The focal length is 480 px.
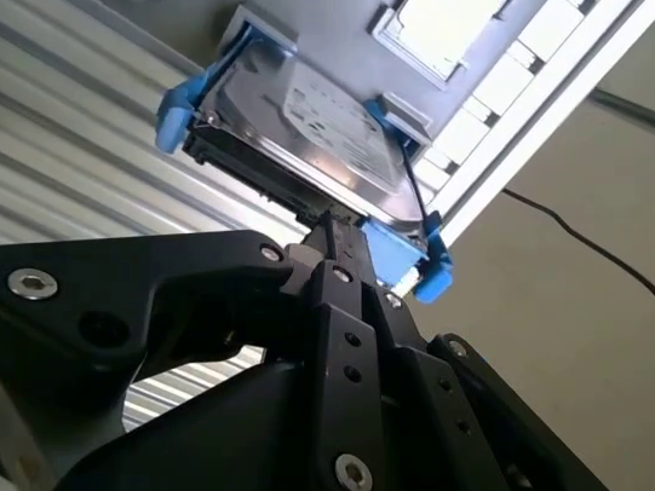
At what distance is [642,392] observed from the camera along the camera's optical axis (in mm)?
1621

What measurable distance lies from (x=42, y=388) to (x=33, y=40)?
29.4cm

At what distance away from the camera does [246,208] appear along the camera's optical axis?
343mm

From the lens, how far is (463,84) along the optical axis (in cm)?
29.3

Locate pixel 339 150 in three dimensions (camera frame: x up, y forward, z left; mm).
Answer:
(39, 199, -5)

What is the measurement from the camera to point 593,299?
140.9 cm

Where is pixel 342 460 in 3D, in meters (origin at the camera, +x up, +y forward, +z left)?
(-0.028, 0.062, -0.002)

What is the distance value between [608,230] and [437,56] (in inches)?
48.56

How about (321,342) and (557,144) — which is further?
(557,144)

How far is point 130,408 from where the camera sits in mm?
443

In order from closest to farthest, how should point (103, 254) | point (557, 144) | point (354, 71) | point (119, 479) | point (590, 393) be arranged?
point (119, 479) < point (103, 254) < point (354, 71) < point (557, 144) < point (590, 393)

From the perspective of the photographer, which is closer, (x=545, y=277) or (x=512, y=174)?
(x=512, y=174)

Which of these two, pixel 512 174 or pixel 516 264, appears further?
pixel 516 264

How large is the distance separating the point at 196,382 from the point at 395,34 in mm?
331

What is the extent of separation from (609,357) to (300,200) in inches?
66.49

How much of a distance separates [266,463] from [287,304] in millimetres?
42

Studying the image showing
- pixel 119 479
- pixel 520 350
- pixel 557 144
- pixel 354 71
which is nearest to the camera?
pixel 119 479

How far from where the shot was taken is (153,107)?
30.5 centimetres

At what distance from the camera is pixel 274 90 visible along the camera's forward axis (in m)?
0.207

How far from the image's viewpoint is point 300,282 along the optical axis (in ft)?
0.357

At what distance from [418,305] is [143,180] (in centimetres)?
117.6

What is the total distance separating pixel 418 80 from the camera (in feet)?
0.957

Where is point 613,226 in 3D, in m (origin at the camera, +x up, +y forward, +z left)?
(0.050, 1.286, -0.769)
